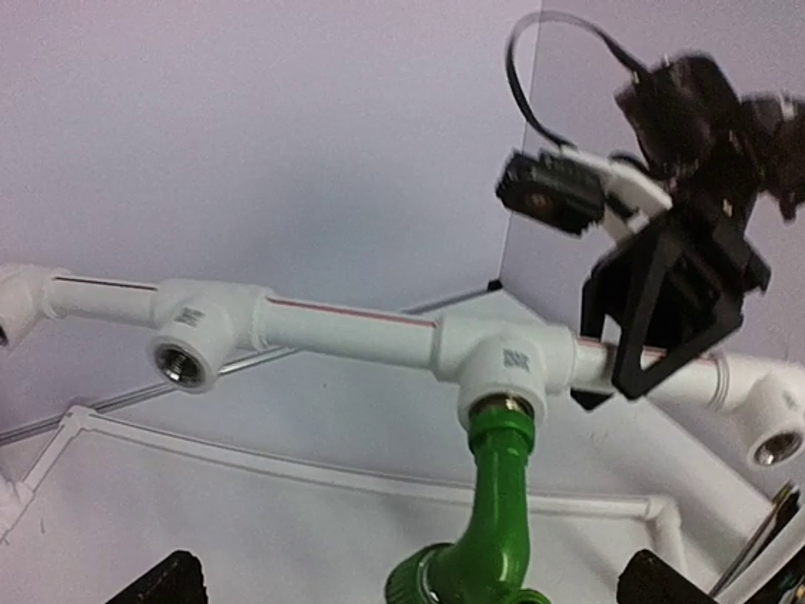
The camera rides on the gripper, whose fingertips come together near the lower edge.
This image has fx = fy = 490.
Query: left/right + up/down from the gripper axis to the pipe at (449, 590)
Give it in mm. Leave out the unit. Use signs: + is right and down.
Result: 11, 60
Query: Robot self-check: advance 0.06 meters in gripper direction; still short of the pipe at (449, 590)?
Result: no
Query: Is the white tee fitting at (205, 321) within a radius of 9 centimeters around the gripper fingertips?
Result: no
